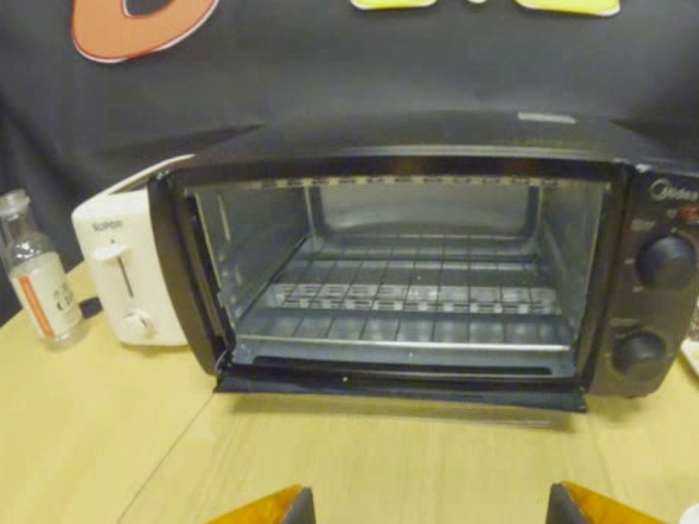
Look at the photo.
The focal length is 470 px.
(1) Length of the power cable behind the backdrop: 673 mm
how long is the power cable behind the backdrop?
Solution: The power cable is 673 mm long.
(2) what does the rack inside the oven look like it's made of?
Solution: It looks like metal wire.
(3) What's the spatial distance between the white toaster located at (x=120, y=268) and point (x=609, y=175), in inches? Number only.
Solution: 15.1
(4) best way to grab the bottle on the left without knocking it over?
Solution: Grip it gently around the body.
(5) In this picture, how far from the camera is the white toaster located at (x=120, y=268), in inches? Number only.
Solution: 15.0
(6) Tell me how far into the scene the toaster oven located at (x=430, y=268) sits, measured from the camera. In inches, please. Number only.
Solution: 16.9
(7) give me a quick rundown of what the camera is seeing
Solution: A black oven sits on a light wood-look table with its door open and a wire rack inside. To its left are a white toaster and a clear bottle with a label, and a dark backdrop hangs behind. Orange and black gripper tips show at the bottom edge.
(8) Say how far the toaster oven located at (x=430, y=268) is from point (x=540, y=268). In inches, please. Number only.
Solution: 4.1
